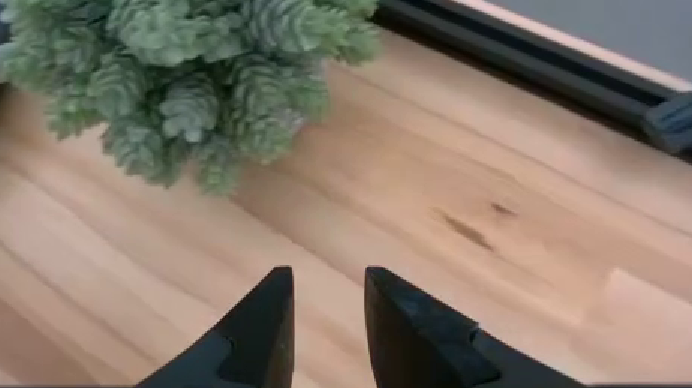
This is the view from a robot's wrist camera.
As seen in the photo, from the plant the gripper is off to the right.
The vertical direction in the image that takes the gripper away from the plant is down.
